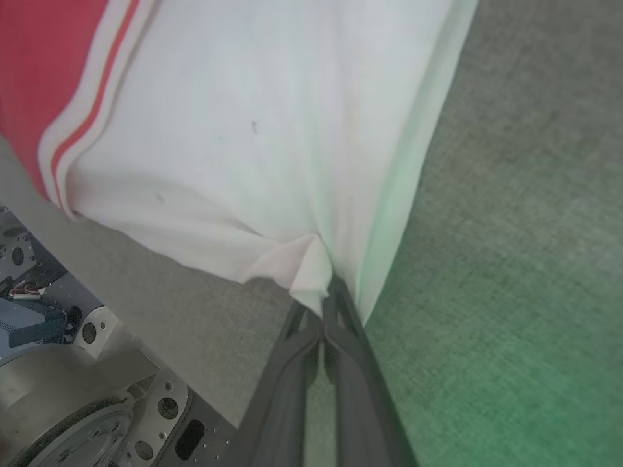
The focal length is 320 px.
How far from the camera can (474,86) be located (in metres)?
0.068

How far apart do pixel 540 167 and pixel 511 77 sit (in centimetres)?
2.0

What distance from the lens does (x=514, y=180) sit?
0.069m

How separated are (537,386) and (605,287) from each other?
2.8 centimetres

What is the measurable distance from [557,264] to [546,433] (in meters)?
0.042

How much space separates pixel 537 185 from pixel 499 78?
0.079 ft

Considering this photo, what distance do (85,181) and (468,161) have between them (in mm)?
125

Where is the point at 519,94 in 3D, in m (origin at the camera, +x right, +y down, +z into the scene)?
(0.043, -0.029, 0.065)

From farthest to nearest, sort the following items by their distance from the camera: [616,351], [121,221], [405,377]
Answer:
[121,221], [405,377], [616,351]

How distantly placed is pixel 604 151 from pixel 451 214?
0.031 m

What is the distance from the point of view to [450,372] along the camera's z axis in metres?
0.083

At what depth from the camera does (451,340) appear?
8.1 centimetres

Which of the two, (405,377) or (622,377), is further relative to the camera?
(405,377)

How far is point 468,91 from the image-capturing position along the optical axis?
0.069 m

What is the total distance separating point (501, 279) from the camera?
0.073m

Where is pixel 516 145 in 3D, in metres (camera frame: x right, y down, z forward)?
(0.044, -0.019, 0.067)

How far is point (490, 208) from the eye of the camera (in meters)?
0.072

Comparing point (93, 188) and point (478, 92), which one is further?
point (93, 188)

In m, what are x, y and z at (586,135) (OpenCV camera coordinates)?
(0.055, -0.020, 0.062)

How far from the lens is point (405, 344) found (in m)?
0.087

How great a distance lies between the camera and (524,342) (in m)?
0.071

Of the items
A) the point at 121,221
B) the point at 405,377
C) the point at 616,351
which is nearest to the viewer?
the point at 616,351

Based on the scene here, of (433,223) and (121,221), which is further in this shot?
(121,221)
